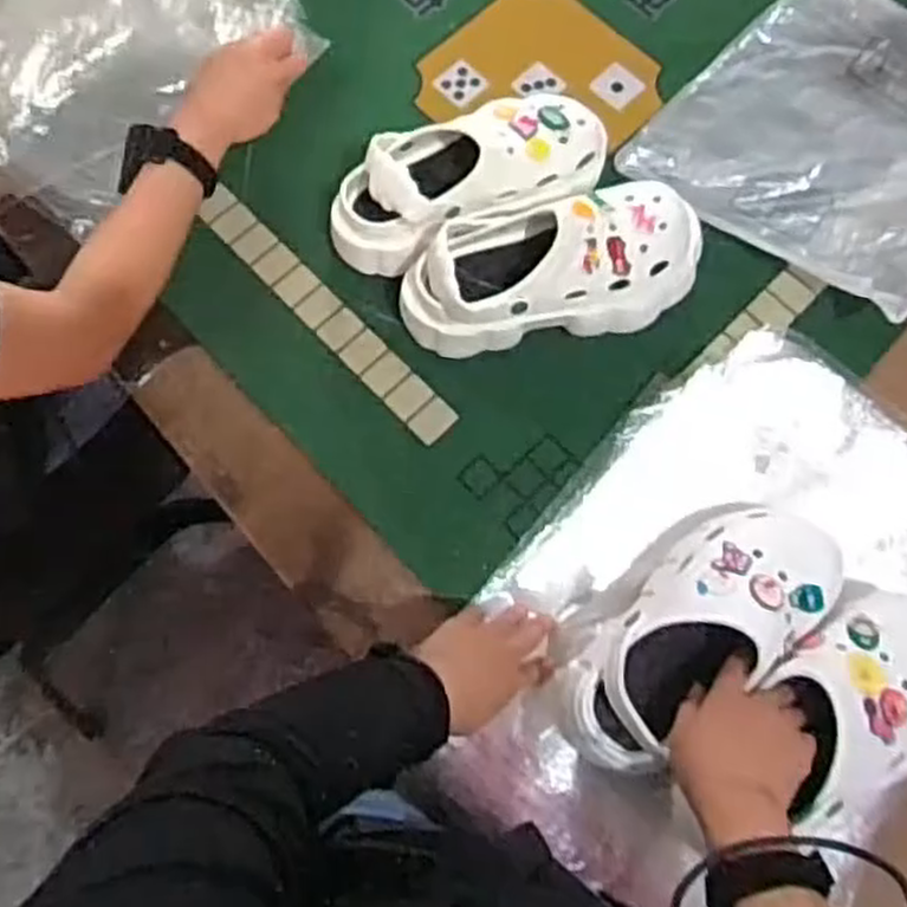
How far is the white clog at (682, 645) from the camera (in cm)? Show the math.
Opposite edges: (574, 746), (812, 523)
True size: about 24.6 cm
Size in pixels = sqrt((812 - 574)^2 + (746 - 523)^2) = 326 px
Focal length: about 930 px
Depth = focal length * true size / size in pixels = 930 * 24.6 / 326 = 70.2 cm
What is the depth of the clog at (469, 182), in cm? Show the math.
Opposite edges: (330, 240), (599, 117)
True size: about 27.8 cm
Size in pixels = sqrt((599 - 330)^2 + (240 - 117)^2) = 296 px
Depth = focal length * true size / size in pixels = 930 * 27.8 / 296 = 87.3 cm
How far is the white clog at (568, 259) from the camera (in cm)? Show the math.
Opposite edges: (399, 308), (702, 242)
True size: about 26.8 cm
Size in pixels = sqrt((702 - 399)^2 + (308 - 242)^2) = 310 px
Depth = focal length * true size / size in pixels = 930 * 26.8 / 310 = 80.4 cm
